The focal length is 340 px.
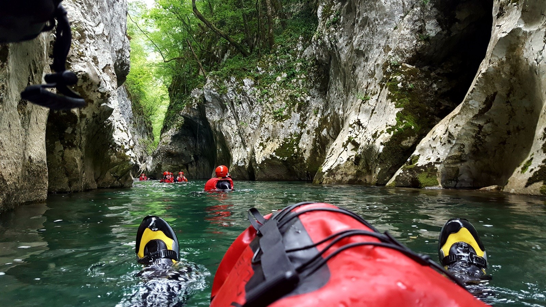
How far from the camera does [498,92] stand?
23.3 ft

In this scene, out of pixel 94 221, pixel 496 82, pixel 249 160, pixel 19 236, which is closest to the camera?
pixel 19 236

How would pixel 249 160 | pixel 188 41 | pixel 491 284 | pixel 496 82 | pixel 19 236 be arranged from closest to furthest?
pixel 491 284 < pixel 19 236 < pixel 496 82 < pixel 249 160 < pixel 188 41

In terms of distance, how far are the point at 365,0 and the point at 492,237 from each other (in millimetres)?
11706

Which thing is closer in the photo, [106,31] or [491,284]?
[491,284]

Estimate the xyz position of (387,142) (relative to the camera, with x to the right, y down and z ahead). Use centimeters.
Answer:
(341, -34, 1006)

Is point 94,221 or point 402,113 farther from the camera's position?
point 402,113

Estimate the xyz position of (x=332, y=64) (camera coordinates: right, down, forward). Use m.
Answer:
(2.79, -4.17, 15.84)

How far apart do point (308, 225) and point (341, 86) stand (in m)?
14.6

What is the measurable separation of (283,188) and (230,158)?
10.3 metres

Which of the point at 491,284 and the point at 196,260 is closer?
the point at 491,284

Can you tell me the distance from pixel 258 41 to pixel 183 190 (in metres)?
13.0

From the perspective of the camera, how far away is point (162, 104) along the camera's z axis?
119 feet

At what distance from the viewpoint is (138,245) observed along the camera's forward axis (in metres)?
2.81

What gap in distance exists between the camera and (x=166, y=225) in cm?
290

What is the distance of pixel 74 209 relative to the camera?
5.69m

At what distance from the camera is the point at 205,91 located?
66.6 ft

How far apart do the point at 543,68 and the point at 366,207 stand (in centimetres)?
402

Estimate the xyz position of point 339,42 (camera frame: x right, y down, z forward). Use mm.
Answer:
(2821, -4698, 14227)

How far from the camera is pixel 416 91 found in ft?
35.1

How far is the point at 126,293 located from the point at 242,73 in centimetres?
1822

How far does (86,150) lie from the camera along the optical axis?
9.31 metres

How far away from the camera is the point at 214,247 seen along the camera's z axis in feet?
10.5
